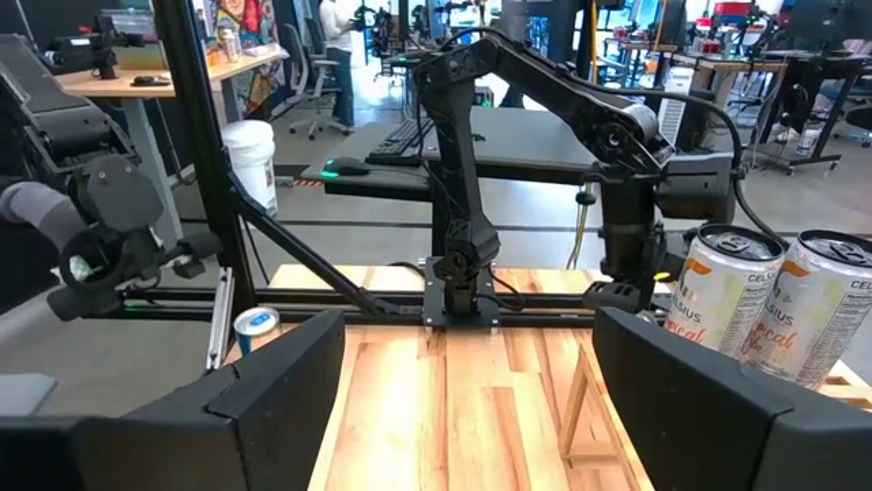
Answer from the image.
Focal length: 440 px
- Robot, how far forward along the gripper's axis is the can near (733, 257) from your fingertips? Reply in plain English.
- 19.8 cm from the fingertips.
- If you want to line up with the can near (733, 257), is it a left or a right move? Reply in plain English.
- Right!
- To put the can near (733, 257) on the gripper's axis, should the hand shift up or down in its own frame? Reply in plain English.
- Move down.
